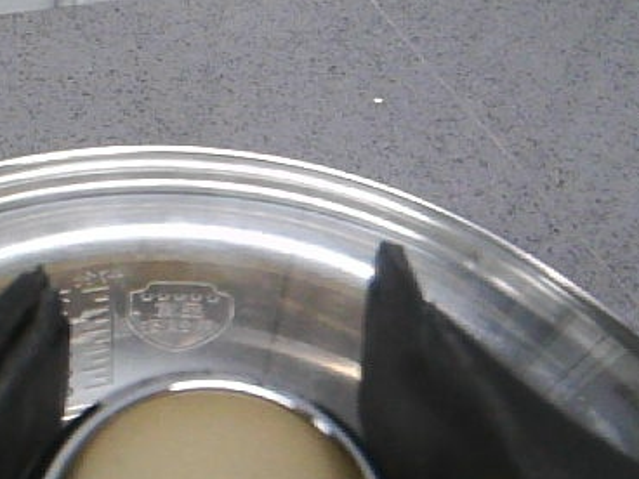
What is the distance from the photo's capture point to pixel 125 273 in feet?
0.660

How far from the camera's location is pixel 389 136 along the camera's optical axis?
1.463 feet

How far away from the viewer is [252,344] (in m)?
0.209

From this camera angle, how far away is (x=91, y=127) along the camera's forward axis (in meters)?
0.410

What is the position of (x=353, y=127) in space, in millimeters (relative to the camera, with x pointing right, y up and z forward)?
(18, 58, 445)

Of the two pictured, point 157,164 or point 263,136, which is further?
point 263,136

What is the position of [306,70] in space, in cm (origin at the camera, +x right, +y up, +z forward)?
(-0.7, 9.5, 47.1)

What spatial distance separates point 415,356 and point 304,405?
0.050ft

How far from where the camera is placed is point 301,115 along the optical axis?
17.49 inches

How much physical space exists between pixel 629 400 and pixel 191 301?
0.097m

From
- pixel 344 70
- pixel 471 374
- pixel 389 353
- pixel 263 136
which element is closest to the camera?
pixel 471 374

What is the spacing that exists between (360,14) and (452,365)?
44.5 cm

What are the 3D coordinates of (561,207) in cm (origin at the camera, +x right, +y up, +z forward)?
(11.7, 1.6, 43.1)

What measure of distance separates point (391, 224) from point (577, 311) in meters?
0.044

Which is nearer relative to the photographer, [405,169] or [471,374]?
[471,374]

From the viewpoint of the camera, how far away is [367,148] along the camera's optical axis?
0.436 metres

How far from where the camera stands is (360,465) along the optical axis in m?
0.101

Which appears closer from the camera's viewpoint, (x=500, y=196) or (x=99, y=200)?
(x=99, y=200)

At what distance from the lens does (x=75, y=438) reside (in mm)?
98

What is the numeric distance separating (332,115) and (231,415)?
0.358 metres

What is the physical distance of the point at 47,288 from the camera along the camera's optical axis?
4.36 inches

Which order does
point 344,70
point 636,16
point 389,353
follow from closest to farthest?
point 389,353 → point 344,70 → point 636,16

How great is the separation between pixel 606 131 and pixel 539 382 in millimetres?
317
